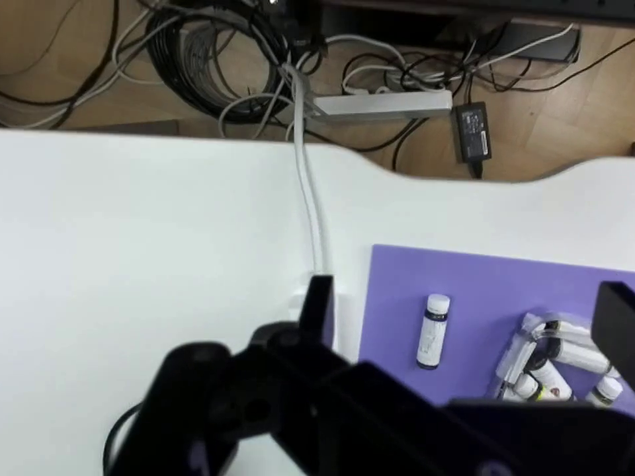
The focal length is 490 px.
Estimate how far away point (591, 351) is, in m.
0.50
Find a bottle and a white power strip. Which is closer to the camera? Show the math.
Bottle: pixel (433, 329), depth: about 49.1 cm
White power strip: pixel (360, 108), depth: about 106.6 cm
Comparison: 49.1 < 106.6
Answer: bottle
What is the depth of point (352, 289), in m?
0.50
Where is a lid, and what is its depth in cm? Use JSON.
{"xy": [439, 301], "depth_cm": 48.7}
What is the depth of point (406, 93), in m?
1.06
